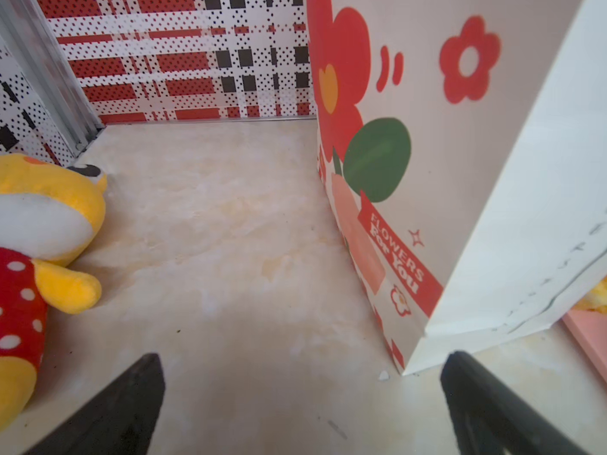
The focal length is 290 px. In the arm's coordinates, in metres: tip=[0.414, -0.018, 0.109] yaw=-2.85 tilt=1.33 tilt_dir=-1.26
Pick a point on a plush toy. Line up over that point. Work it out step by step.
Plush toy: at (2, 217)
Going straight down, the gripper lands at: (310, 449)
Gap right in the image ~ -0.195 m
Gap up in the image ~ 0.100 m
Image right, in the arm's axes = (cos(yaw), sin(yaw)) = (cos(-2.85), sin(-2.85)) = (-0.958, -0.287)
Image up, in the arm's axes = (-sin(yaw), cos(yaw)) = (0.287, -0.958)
Move = gap right * image right + gap up * image up = -0.195 * (-0.958, -0.287) + 0.100 * (0.287, -0.958) = (0.216, -0.040) m
New position = tip + move = (0.414, -0.018) + (0.216, -0.040) = (0.630, -0.058) m
Length of the move = sqrt(0.216**2 + (-0.040)**2) = 0.220 m
Lined up before moving (within 0.02 m)? 0.220 >= 0.02, so no
